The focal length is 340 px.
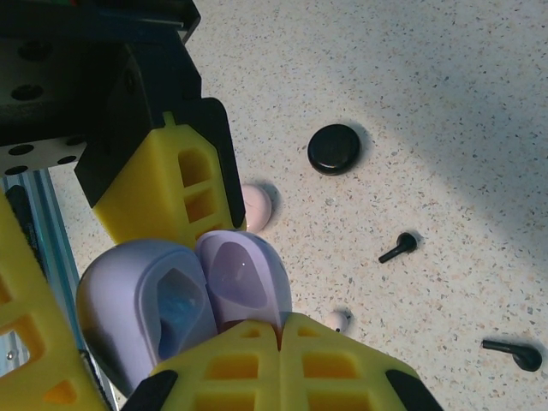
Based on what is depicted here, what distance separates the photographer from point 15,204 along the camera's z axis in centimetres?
45.6

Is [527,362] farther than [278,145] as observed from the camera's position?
No

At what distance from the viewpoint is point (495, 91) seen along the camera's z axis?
281 mm

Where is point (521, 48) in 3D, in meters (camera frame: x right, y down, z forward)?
(0.211, -0.138, 0.284)

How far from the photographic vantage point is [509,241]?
24.5 centimetres

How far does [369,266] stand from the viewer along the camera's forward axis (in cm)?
27.6

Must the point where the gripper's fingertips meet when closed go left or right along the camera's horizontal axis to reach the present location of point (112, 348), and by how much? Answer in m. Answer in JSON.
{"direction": "left", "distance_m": 0.041}

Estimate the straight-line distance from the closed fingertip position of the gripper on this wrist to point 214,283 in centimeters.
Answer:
2.3

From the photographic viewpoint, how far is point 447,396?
0.231 meters

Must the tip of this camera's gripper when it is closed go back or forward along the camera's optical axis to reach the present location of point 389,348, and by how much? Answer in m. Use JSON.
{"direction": "forward", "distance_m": 0.160}

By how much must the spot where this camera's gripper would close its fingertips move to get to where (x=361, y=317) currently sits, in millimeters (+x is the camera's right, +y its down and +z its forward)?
(68, 52, 174)

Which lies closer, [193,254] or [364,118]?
[193,254]

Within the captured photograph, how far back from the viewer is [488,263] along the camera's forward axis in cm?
24.6

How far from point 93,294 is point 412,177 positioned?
0.264 m

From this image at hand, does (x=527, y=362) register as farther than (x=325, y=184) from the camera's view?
No

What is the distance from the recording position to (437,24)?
32.0 centimetres

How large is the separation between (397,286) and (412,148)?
12.0 centimetres

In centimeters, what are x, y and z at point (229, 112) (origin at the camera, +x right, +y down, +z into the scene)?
(-5.3, -11.1, 38.4)

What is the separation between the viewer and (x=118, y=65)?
0.303 ft

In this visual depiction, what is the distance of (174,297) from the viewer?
0.087 m

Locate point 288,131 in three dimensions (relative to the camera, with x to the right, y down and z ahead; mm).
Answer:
(14, -80, 346)

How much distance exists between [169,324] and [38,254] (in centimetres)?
44.3

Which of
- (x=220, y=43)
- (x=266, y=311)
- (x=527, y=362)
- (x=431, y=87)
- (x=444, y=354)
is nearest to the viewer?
(x=266, y=311)

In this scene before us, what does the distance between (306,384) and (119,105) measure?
8.7 cm

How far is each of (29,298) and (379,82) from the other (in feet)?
1.083

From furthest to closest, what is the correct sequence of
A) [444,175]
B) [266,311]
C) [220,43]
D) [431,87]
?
[220,43] > [431,87] > [444,175] > [266,311]

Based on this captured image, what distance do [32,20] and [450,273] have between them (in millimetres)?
275
